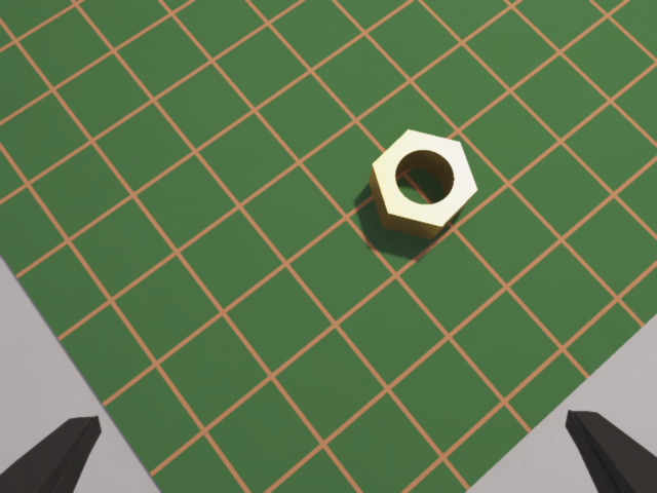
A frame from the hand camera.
How far does the camera sit from the nut near (429, 160)? Report lengths in centimetres. Return JSON.

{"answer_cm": 24.0}

How far does the camera sit from the spot at (348, 249)? Report lengths in centimetres. Return JSON.

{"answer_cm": 24.0}

How far does the camera sit from the spot at (449, 233)? Report lengths in centimetres. Return JSON.

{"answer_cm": 24.3}

How far does the camera sit from the spot at (213, 203)? Report lengths in centimetres. Return JSON.

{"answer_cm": 24.5}

How far does the camera sit from the spot at (330, 307)? Report lengths in centimetres. Return JSON.

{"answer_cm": 23.3}

How far does the camera sit from the spot at (514, 163)? Report lengths in centimetres. Return JSON.

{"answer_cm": 25.2}

